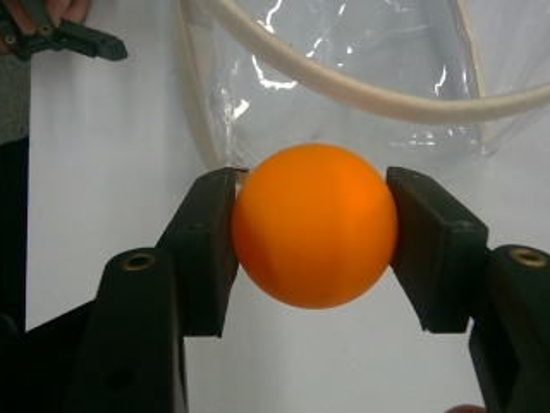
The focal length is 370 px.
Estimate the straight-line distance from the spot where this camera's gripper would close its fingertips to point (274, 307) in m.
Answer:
0.19

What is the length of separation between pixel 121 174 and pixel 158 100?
73mm

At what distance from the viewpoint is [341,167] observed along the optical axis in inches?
3.71

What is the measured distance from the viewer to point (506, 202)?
0.30m

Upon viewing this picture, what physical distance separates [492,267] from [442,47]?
0.32 metres

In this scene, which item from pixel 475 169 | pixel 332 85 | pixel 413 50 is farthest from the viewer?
pixel 413 50

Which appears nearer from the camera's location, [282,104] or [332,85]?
[332,85]

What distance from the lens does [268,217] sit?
0.296 feet

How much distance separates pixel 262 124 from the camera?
1.056 feet

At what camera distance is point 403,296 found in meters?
0.29

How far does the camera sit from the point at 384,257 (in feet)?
0.30

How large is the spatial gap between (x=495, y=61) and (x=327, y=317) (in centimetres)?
26.4

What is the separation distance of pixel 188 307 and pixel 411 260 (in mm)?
53

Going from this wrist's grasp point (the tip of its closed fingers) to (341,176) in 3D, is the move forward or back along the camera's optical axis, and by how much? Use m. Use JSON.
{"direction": "back", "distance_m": 0.020}

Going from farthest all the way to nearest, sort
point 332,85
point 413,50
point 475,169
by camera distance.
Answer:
point 413,50
point 475,169
point 332,85

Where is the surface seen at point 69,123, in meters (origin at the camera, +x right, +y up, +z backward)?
(-0.181, 0.074, -0.332)

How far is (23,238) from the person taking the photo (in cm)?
42.8

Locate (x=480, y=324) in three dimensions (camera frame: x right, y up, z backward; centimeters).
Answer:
(4.2, -2.4, -7.5)

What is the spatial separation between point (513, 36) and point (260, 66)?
22.6 centimetres

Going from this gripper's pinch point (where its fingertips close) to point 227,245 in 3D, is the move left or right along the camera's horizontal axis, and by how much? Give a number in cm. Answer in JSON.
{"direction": "left", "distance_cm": 2.3}

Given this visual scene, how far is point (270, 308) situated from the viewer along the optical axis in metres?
0.29

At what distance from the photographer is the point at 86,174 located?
322 mm

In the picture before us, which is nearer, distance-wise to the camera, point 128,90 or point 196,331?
point 196,331

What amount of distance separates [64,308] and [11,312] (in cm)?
16.5

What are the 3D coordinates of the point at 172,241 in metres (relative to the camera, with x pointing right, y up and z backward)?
(-0.021, -0.007, -0.077)

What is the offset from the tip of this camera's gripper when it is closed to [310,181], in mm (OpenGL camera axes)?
(-3, 13, 20)

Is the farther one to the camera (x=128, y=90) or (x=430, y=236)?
(x=128, y=90)
